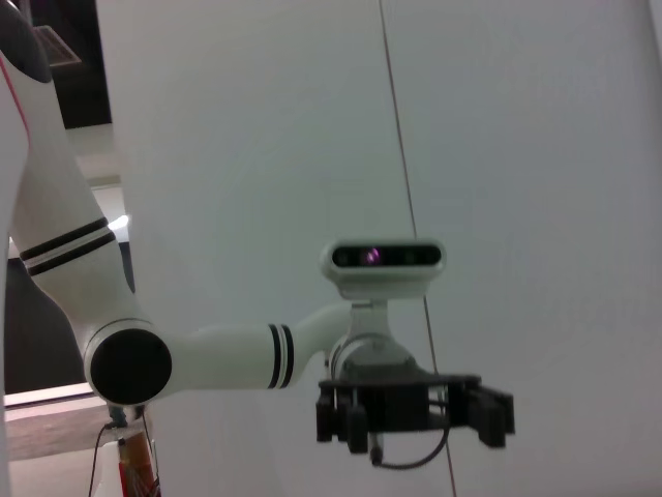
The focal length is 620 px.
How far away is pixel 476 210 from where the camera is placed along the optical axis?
0.894 m

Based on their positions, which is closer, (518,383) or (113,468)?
(518,383)

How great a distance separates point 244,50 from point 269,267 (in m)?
0.305

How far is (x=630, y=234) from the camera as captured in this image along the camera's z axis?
90.3 centimetres

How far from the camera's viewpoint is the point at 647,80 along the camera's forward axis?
2.967 feet

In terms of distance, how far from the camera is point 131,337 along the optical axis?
515 mm

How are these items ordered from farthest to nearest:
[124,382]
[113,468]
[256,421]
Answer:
[113,468], [256,421], [124,382]

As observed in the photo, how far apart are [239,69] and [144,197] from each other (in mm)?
221

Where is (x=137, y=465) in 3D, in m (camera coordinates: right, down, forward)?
(-0.526, 0.564, 1.656)

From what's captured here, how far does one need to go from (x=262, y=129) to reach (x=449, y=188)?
0.910ft

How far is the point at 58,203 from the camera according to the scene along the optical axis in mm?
499

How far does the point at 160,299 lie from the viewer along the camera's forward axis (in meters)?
0.867

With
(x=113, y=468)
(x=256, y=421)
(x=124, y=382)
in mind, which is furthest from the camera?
(x=113, y=468)

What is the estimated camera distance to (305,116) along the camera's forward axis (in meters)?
0.881

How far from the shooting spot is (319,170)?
34.69 inches

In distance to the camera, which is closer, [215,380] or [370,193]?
[215,380]

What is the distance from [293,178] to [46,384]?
2.657m

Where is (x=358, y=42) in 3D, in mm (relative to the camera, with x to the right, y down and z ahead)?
(29, -291, 885)

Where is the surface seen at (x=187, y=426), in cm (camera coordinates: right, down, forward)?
(-20.5, 24.0, 86.0)

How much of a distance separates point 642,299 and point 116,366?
0.728m

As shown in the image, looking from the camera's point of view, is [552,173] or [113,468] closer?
[552,173]

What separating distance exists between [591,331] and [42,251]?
725 millimetres

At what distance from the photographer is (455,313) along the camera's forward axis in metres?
0.890
